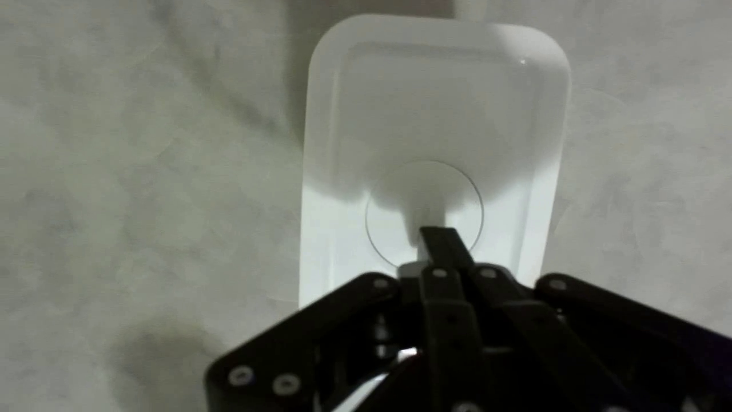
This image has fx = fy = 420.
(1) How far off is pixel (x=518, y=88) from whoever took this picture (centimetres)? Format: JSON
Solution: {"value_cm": 16.5}
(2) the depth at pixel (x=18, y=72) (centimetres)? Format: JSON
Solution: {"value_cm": 32.5}
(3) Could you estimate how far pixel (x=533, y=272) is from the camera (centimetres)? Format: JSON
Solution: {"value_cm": 18.4}
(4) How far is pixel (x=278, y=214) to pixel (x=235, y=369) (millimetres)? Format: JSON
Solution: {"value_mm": 268}
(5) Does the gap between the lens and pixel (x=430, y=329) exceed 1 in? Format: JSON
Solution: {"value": true}
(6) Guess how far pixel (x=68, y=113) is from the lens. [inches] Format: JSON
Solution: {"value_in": 13.1}
